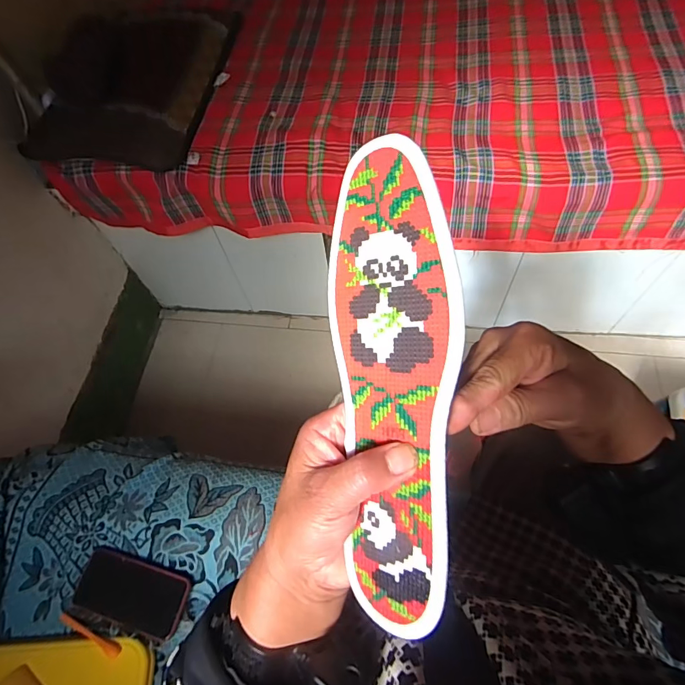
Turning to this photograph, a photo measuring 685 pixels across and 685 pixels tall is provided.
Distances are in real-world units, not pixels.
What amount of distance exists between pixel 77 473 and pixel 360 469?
0.690 meters

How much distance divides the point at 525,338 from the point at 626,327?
3.849ft

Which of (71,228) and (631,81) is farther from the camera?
(71,228)

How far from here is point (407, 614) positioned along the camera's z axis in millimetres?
204

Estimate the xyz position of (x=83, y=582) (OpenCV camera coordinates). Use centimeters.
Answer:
(-38.1, 35.3, 61.8)

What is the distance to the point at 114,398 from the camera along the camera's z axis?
1166 millimetres

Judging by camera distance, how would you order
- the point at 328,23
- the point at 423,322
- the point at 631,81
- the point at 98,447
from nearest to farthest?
1. the point at 423,322
2. the point at 98,447
3. the point at 631,81
4. the point at 328,23

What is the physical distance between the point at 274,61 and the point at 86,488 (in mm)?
983

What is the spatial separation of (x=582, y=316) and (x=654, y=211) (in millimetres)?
424

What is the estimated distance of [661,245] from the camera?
80.2cm

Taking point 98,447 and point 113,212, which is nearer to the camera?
point 98,447

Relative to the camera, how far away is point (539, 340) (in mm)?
230

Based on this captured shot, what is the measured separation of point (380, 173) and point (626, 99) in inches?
35.15

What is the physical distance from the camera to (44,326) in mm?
933

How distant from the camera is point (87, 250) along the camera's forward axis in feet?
3.399

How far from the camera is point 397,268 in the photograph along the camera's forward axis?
0.678ft

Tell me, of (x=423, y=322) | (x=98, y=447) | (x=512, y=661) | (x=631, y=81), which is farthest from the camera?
(x=631, y=81)

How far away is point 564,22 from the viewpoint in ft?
3.127

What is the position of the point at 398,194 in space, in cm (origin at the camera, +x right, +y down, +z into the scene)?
(2.7, -7.2, 20.4)

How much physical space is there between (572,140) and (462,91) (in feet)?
0.838

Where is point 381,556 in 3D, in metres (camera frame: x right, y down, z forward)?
(0.020, 0.110, 0.215)

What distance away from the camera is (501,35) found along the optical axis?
94.2 cm

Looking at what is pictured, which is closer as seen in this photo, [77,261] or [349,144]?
[349,144]
